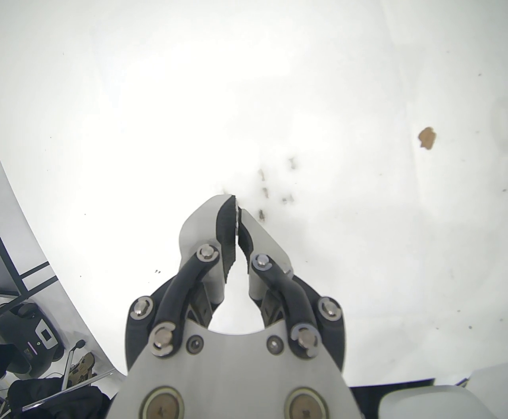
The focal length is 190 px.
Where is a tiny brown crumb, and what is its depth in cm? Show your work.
Location: (427, 135)
Edges: (423, 147), (430, 127)
Span in the image = sqrt((430 - 423)**2 + (147 - 127)**2) = 21 px
Actual span ~ 1.4 cm
Distance from the camera = focal length * actual span / span in the image = 190 * 1.4 / 21 = 12.7 cm
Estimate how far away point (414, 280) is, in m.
0.147
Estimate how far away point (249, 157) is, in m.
0.145
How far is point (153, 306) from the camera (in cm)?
7.3
